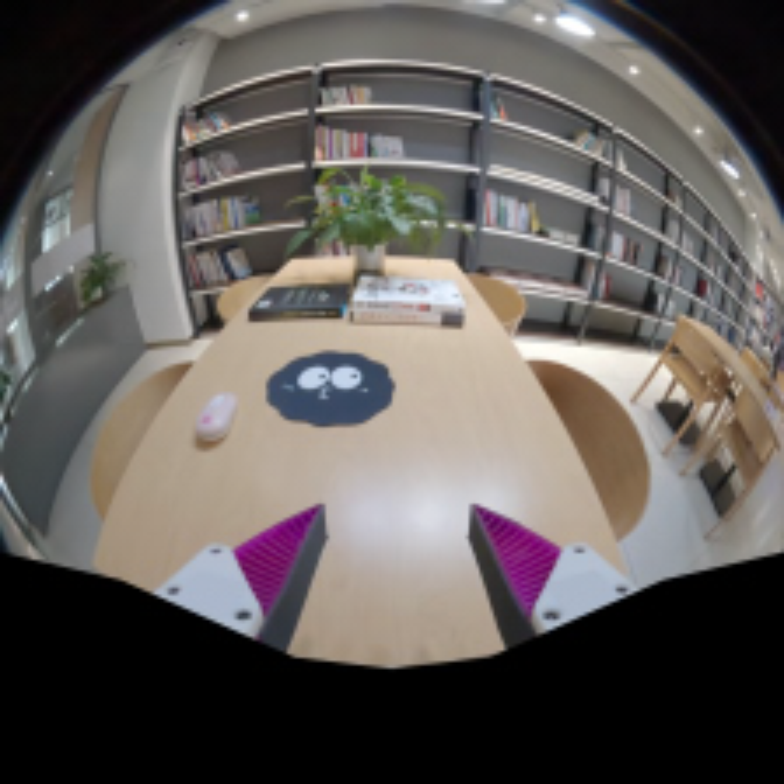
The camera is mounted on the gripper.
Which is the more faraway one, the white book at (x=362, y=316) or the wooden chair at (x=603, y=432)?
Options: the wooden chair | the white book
the white book
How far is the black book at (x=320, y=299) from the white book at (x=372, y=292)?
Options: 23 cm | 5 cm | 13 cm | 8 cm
13 cm
